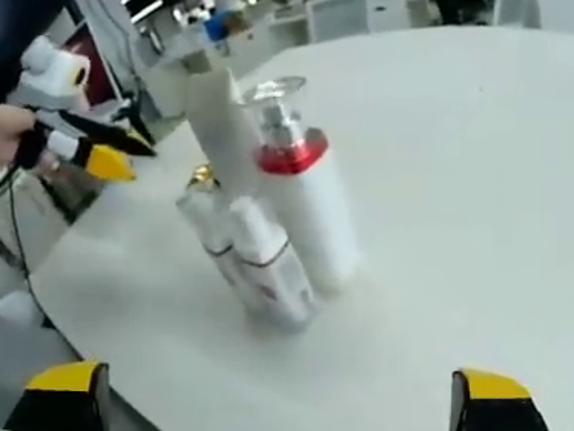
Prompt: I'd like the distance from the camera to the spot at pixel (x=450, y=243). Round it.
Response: 25 cm.

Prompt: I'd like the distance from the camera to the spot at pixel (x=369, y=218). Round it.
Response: 31 cm.

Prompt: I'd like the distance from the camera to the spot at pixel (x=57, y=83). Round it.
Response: 25 cm.

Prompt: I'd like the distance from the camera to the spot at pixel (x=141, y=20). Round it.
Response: 412 cm.

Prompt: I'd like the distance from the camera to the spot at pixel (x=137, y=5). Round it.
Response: 391 cm.

